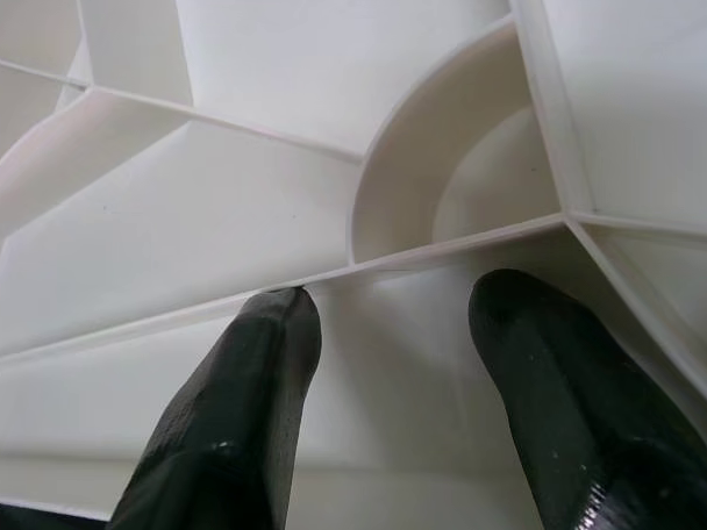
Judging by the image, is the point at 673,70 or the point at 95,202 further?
the point at 95,202

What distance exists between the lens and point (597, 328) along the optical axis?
0.222 feet

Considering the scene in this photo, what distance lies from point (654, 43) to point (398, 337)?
0.249ft

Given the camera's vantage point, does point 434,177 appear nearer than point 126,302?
Yes

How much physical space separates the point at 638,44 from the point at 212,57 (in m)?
0.113

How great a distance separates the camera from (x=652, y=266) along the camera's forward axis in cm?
7.8

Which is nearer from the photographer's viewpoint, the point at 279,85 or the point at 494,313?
the point at 494,313

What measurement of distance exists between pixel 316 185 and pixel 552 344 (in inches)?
2.73

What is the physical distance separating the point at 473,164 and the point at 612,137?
2.8cm

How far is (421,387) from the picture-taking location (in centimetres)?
10.8

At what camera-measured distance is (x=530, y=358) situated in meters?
0.072

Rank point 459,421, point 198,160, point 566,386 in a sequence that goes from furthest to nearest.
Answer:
1. point 198,160
2. point 459,421
3. point 566,386

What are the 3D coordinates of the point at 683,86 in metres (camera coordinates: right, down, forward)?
(0.055, -0.030, 0.077)

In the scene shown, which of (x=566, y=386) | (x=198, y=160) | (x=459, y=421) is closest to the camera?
(x=566, y=386)

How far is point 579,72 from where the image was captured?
85mm

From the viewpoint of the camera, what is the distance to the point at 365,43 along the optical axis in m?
0.112

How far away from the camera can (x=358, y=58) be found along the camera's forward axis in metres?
0.113

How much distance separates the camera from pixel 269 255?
130 mm

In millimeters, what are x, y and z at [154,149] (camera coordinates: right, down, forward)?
(-66, -39, 157)

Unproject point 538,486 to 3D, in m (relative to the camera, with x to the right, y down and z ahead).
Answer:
(0.028, 0.033, 0.070)

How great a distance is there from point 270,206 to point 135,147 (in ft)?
0.202

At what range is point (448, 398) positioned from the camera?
0.104 m
